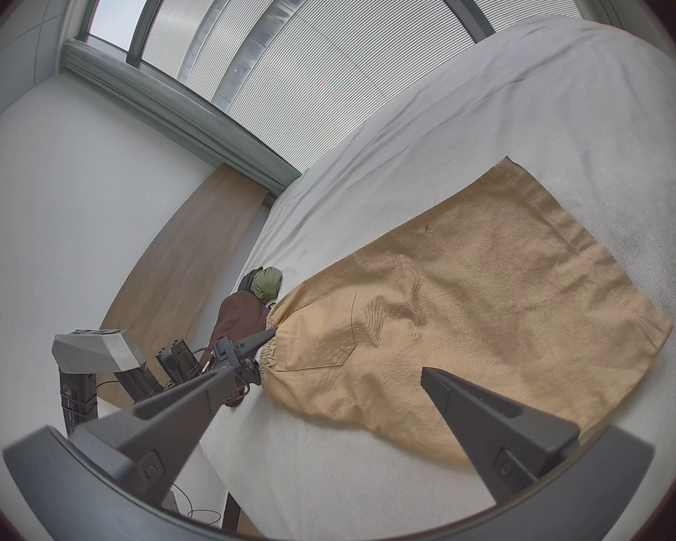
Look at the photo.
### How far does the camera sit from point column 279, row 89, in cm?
Its depth is about 89.9cm.

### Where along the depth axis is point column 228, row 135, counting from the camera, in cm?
Its depth is about 100.7cm.

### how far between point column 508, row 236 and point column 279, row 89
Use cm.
Best guess: 134.3cm.

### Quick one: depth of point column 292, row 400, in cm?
I'd estimate 24.9cm.

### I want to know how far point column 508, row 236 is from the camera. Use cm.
17.5cm from the camera.

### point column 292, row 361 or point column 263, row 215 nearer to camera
Point column 292, row 361 is nearer the lens.

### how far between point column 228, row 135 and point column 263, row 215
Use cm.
Looks like 57.3cm.

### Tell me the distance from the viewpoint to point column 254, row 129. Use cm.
That's 110.4cm.

